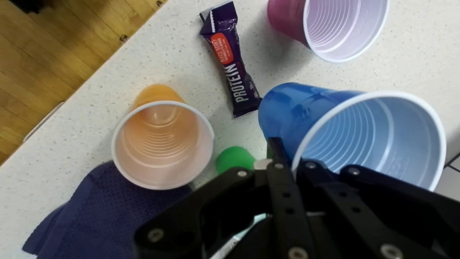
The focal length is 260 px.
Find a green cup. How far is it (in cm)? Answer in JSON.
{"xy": [234, 158], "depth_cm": 36.7}
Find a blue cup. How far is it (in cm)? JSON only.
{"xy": [287, 108], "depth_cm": 17.2}
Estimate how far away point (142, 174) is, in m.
0.257
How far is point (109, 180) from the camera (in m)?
0.329
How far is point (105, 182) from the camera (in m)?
0.329
